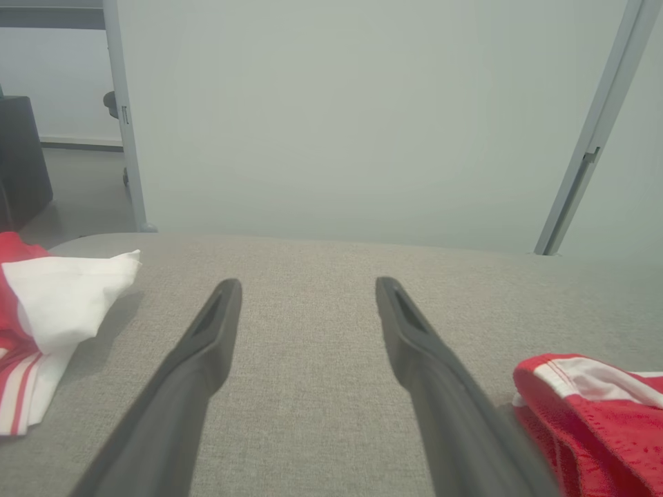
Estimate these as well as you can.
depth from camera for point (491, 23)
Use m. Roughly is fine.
0.65 m
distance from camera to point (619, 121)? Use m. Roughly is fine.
0.74 m
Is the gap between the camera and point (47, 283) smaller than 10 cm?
No
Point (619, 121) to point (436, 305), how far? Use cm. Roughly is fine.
72 cm
